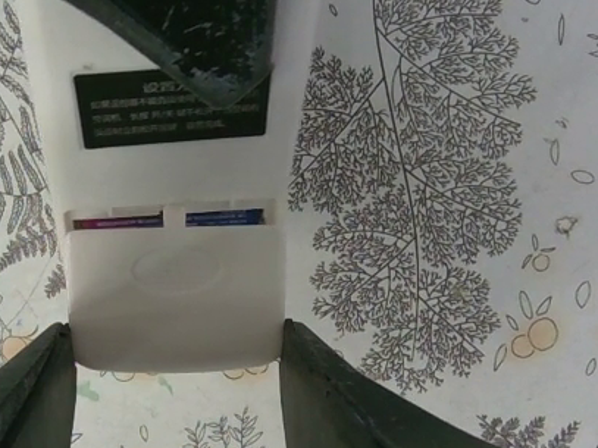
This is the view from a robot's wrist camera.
**Question:** What distance is the surface at (397,0) from the camera at?
**Answer:** 20.7 centimetres.

**Question:** is the surface at (259,115) nearer to camera compared to the surface at (363,350)
**Answer:** Yes.

**Question:** The surface at (282,138) and the surface at (492,19): which is further from the camera?
**Answer:** The surface at (492,19).

**Question:** Would you say the surface at (562,152) lies more than 10 centimetres from where the camera is?
**Answer:** Yes.

